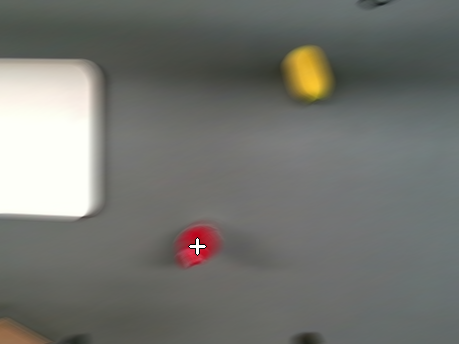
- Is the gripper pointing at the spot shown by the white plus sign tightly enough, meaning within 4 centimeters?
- yes
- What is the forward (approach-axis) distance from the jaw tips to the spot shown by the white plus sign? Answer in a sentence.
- The forward distance from the fingertips along the tool axis to the spot shown by the white plus sign is 30.7 centimeters.
